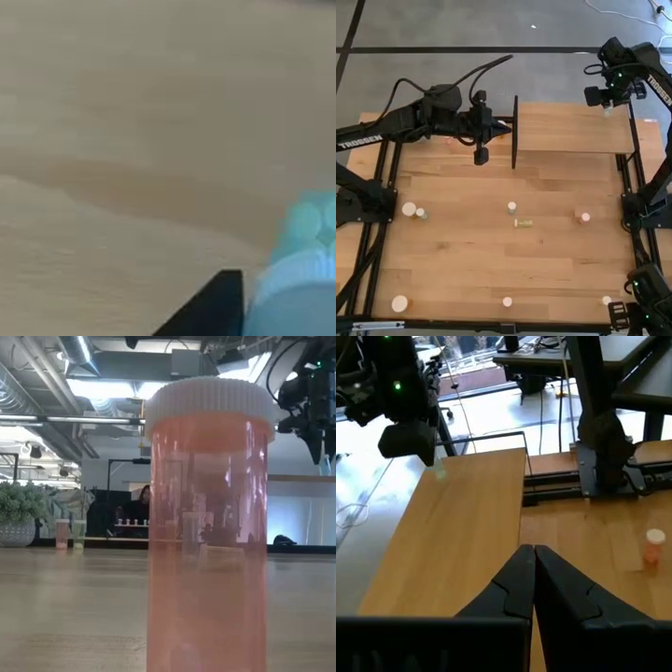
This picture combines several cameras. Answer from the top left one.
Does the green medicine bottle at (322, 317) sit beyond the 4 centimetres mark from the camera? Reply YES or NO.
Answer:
YES
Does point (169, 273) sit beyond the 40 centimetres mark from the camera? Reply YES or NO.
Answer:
NO
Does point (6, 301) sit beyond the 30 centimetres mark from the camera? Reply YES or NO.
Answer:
NO
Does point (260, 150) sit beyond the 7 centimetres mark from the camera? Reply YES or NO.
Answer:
YES
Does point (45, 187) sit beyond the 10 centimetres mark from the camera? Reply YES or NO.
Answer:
YES
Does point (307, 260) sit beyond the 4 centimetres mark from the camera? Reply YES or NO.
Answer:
YES
